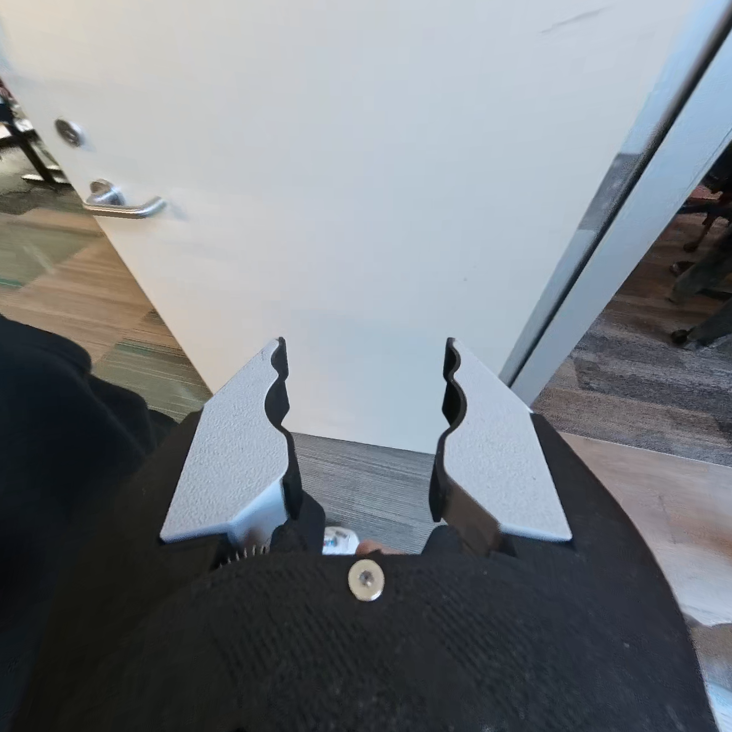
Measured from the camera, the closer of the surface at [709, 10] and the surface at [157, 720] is the surface at [157, 720].
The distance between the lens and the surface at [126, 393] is 0.292 meters.
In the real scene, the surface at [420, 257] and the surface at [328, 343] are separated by 0.321 meters, point to point.
